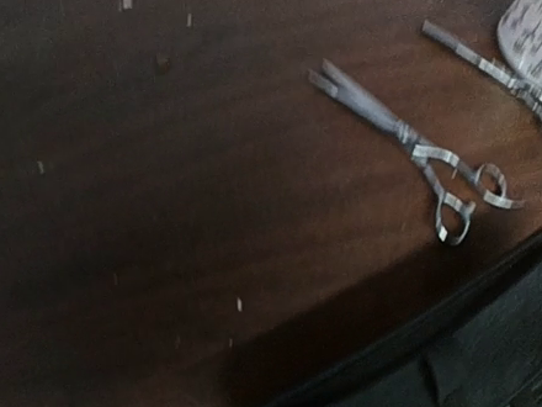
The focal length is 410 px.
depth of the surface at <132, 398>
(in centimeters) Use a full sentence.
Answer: Measured from the camera, the surface at <132, 398> is 19.9 cm away.
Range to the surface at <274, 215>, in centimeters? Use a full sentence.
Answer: Measured from the camera, the surface at <274, 215> is 23.7 cm away.
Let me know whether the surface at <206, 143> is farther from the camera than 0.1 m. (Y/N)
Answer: Y.
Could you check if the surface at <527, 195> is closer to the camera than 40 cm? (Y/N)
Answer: Y.
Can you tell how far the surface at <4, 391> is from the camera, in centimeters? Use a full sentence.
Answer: The range from the camera to the surface at <4, 391> is 19.3 cm.
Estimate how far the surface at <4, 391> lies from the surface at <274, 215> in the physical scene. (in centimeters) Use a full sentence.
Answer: The actual distance between the surface at <274, 215> and the surface at <4, 391> is close to 19.5 cm.
